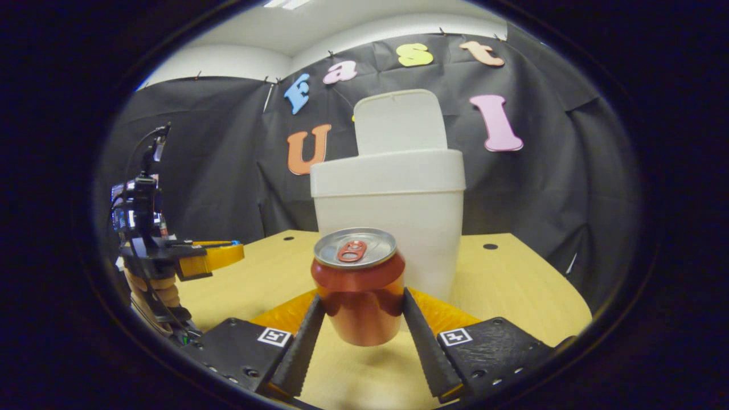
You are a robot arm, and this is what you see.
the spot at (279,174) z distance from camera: 102.8 centimeters
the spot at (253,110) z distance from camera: 92.3 centimeters
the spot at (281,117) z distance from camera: 100.0 centimeters
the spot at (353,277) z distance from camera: 9.7 centimeters
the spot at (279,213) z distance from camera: 107.3 centimeters
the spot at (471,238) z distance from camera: 62.8 centimeters
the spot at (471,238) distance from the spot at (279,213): 107.1 centimeters
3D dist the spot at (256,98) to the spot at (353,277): 151.4 centimeters
